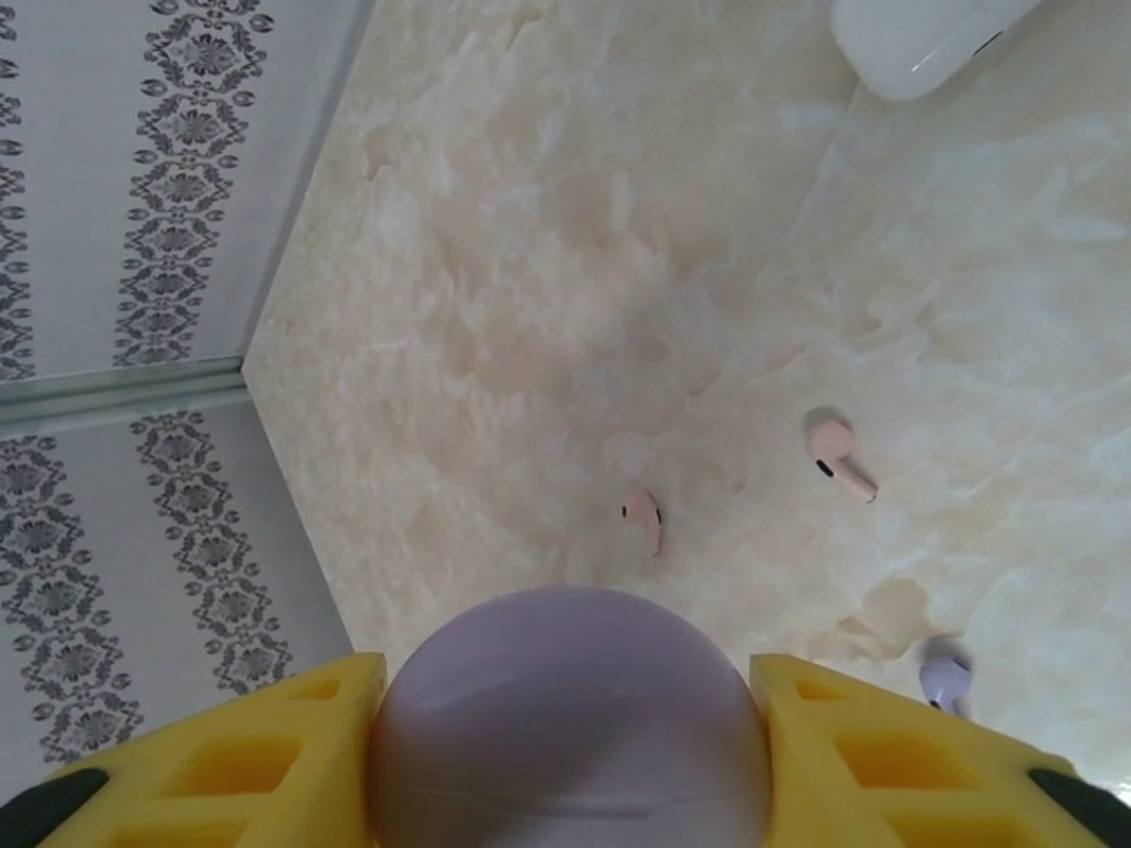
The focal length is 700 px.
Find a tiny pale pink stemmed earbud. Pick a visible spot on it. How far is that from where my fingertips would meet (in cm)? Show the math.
Where the fingertips would meet: pixel (570, 694), depth ≈ 9.3 cm
Tiny pale pink stemmed earbud: pixel (831, 440), depth ≈ 25.2 cm
Ahead = object depth - fingertip depth = 25.2 - 9.3 = 15.9 cm
Right of the fingertips ≈ 9.6 cm
Down from the fingertips ≈ -3.2 cm
Total distance = sqrt(ahead^2 + right^2 + down^2) = sqrt(15.9^2 + 9.6^2 + (-3.2)^2) = 18.8 cm
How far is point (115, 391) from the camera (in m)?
0.695
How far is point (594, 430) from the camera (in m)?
0.352
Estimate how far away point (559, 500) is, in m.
0.385
